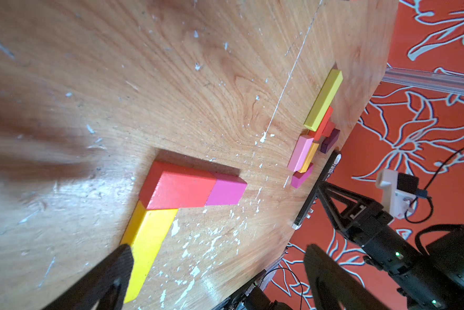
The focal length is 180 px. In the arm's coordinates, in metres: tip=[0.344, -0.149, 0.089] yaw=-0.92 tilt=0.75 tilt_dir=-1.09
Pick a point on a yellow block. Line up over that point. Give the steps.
Yellow block: at (334, 79)
Spot straight below the gripper: (165, 193)
Offset right in the picture ≈ 0.289 m
Offset up in the picture ≈ 0.031 m
Picture right, in the arm's axes = (cos(yaw), sin(yaw)) = (cos(-0.92), sin(-0.92)) = (0.606, -0.796)
Picture up, in the arm's axes = (-sin(yaw), cos(yaw)) = (0.796, 0.606)
Move = offset right × picture right + offset up × picture up = 0.289 × (0.606, -0.796) + 0.031 × (0.796, 0.606) = (0.200, -0.211) m
Target = tip + move = (0.344, -0.149) + (0.200, -0.211) = (0.544, -0.360) m
Distance to move = √(0.200² + (-0.211)²) = 0.291 m
Already lined up (within 0.02 m)? 0.291 ≥ 0.02, so no
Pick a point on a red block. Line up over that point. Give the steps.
Red block: at (176, 186)
Spot straight below the gripper: (165, 193)
Offset right in the picture ≈ 0.010 m
Offset up in the picture ≈ 0.001 m
Picture right, in the arm's axes = (cos(yaw), sin(yaw)) = (cos(-0.92), sin(-0.92)) = (0.606, -0.796)
Picture up, in the arm's axes = (-sin(yaw), cos(yaw)) = (0.796, 0.606)
Move = offset right × picture right + offset up × picture up = 0.010 × (0.606, -0.796) + 0.001 × (0.796, 0.606) = (0.007, -0.007) m
Target = tip + move = (0.344, -0.149) + (0.007, -0.007) = (0.351, -0.156) m
Distance to move = √(0.007² + (-0.007)²) = 0.010 m
Already lined up (within 0.02 m)? 0.010 < 0.02, so yes
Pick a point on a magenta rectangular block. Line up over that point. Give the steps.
Magenta rectangular block: at (304, 142)
Spot straight below the gripper: (165, 193)
Offset right in the picture ≈ 0.244 m
Offset up in the picture ≈ -0.056 m (measured parallel to the ground, though from here the point appears above the landing spot)
Picture right, in the arm's axes = (cos(yaw), sin(yaw)) = (cos(-0.92), sin(-0.92)) = (0.606, -0.796)
Picture up, in the arm's axes = (-sin(yaw), cos(yaw)) = (0.796, 0.606)
Move = offset right × picture right + offset up × picture up = 0.244 × (0.606, -0.796) + (-0.056) × (0.796, 0.606) = (0.103, -0.228) m
Target = tip + move = (0.344, -0.149) + (0.103, -0.228) = (0.447, -0.377) m
Distance to move = √(0.103² + (-0.228)²) = 0.250 m
Already lined up (within 0.02 m)? 0.250 ≥ 0.02, so no
